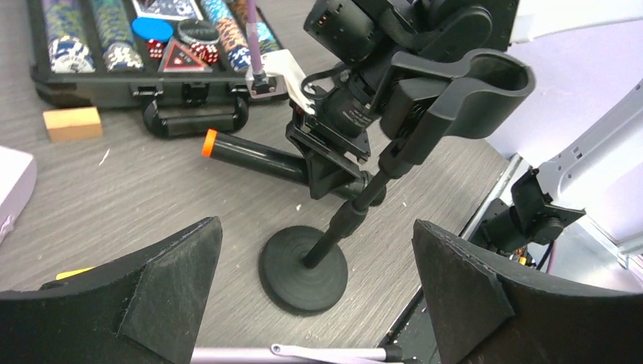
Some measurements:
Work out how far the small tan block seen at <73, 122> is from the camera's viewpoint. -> 36.4 centimetres.
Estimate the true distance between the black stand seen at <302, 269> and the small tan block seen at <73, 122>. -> Somewhere around 30.7 centimetres.
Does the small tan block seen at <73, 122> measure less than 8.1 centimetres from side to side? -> yes
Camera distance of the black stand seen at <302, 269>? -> 37.8 centimetres from the camera.
